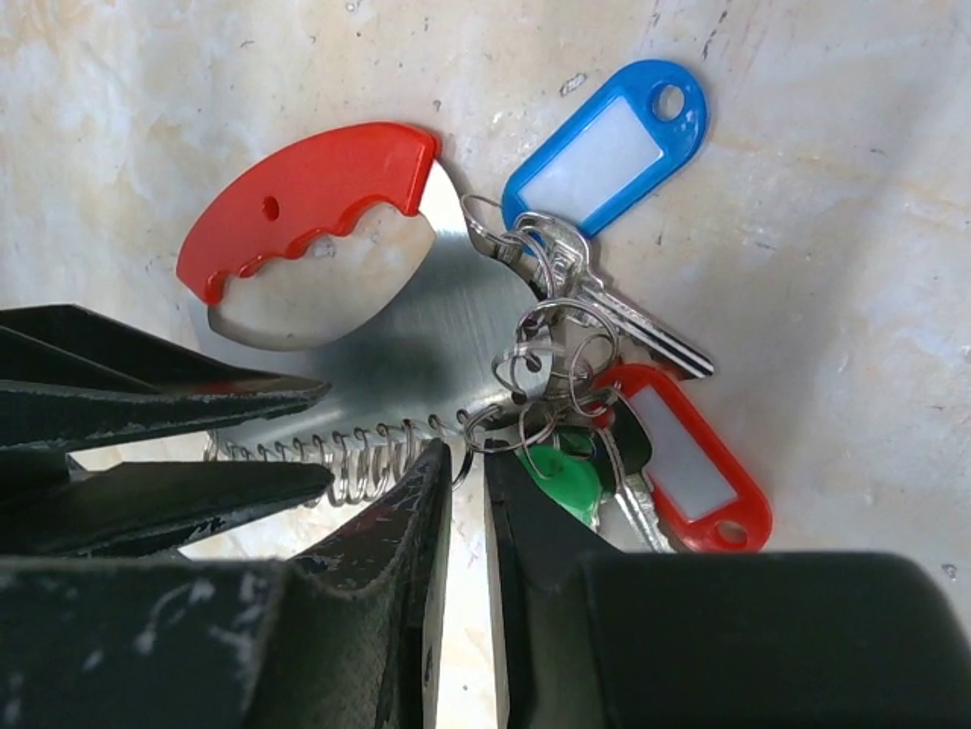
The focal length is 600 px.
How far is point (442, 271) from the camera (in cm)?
14.8
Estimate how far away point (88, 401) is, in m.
0.12
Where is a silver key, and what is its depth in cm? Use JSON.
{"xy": [568, 249], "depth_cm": 13.1}
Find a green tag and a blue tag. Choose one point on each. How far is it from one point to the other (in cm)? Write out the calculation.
Green tag: at (571, 485), depth ≈ 13.5 cm
Blue tag: at (615, 151), depth ≈ 12.0 cm
Offset in the image plane ≈ 7.1 cm
Depth offset = 13.5 - 12.0 = 1.5 cm
Distance = √(offset in the image plane² + depth offset²) = √(7.1² + 1.5²) = 7.3 cm
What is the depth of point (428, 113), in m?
0.14
